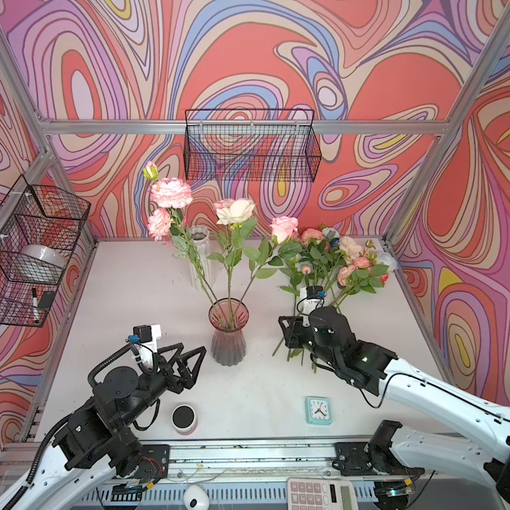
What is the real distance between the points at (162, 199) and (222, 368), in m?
0.532
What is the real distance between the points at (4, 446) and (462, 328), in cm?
125.4
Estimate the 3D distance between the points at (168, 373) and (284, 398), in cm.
40.7
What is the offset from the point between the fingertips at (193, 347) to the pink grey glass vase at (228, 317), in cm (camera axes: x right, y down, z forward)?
7.9, -4.9, 11.3
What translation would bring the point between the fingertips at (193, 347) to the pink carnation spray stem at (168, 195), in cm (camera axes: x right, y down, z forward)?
-3.4, -31.0, -11.6
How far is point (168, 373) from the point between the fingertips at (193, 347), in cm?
11.2
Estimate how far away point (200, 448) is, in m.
0.774
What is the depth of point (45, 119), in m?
0.896
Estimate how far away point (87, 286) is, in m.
1.092
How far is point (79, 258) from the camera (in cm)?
119.5
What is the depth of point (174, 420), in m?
0.753
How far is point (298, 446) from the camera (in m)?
0.780
